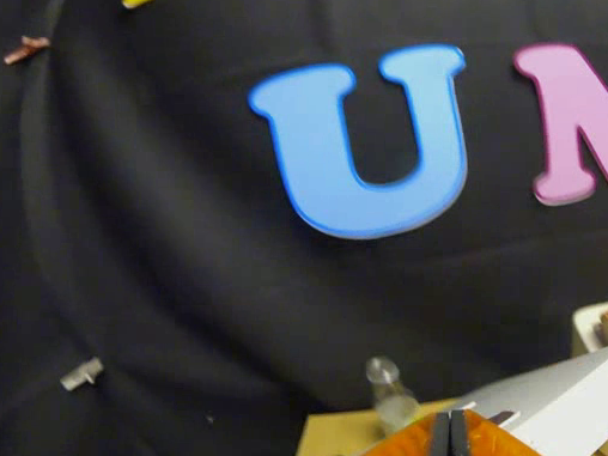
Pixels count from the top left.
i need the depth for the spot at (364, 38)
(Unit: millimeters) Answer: 530
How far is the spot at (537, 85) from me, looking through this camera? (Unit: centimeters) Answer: 48.1
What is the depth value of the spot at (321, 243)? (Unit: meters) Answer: 0.598
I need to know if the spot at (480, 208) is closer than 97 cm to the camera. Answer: Yes.
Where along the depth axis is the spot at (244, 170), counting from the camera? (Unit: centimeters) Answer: 60.1
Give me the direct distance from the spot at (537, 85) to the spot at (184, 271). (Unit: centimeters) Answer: 67.3
